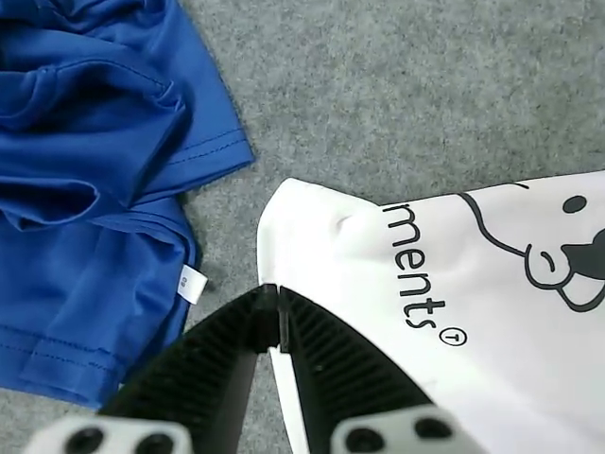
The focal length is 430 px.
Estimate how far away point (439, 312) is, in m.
0.186
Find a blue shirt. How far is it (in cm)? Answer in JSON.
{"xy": [118, 118], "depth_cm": 19.4}
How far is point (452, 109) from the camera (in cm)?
20.4
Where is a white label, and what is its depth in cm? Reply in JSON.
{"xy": [192, 281], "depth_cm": 19.9}
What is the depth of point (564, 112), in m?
0.203
